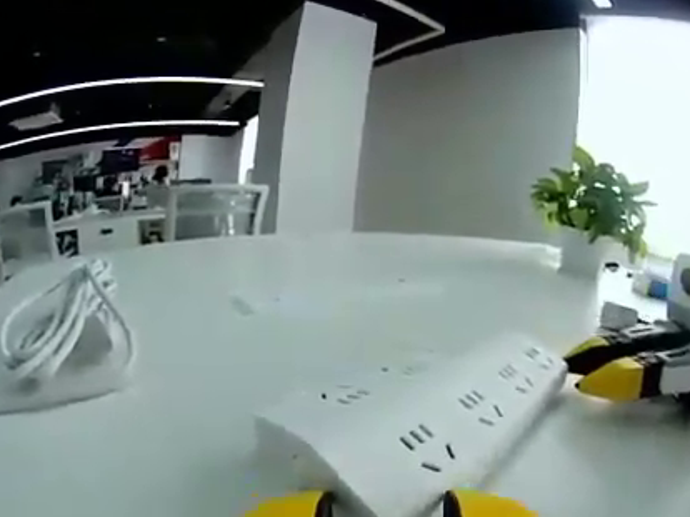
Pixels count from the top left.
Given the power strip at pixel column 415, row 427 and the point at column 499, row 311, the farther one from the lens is the point at column 499, row 311.
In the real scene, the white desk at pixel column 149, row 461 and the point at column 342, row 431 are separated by 9.3 cm, point to point.
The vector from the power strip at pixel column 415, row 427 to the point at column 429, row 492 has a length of 3.0 cm.
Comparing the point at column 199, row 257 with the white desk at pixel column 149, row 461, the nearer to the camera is the white desk at pixel column 149, row 461.
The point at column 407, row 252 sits 65.7 cm from the camera.
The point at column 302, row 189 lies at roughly 247.3 cm from the camera.
